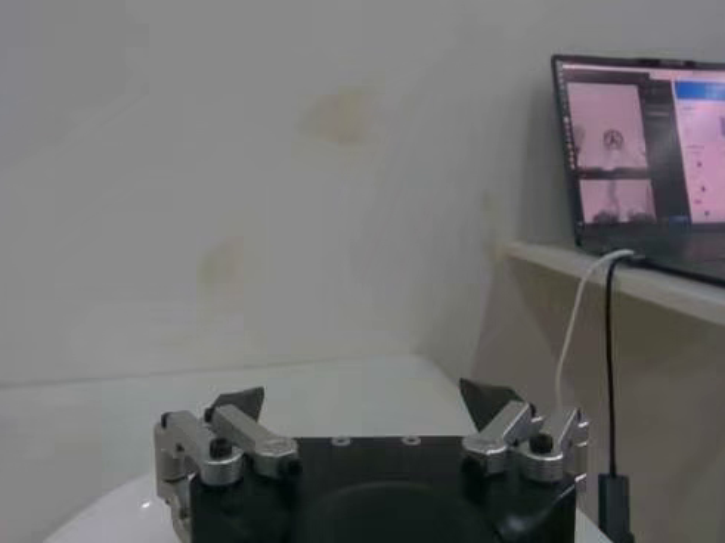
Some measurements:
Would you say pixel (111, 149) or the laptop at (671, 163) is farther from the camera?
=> The laptop at (671, 163)
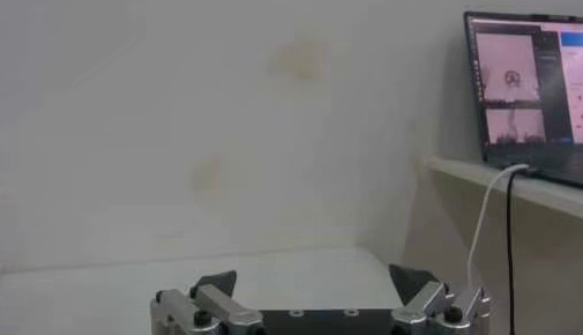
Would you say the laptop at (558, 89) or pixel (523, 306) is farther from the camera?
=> Pixel (523, 306)
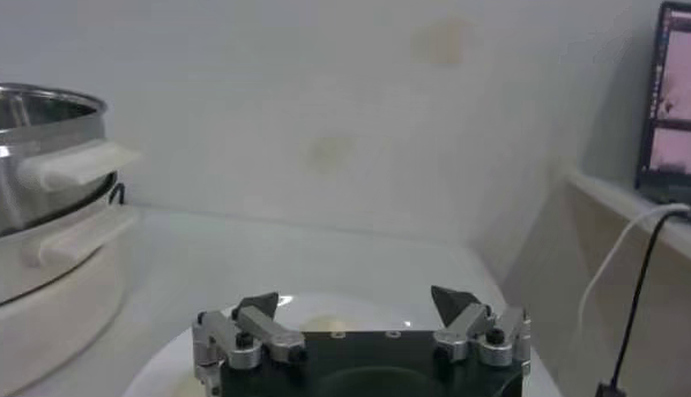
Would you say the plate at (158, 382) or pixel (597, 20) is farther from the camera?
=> Pixel (597, 20)
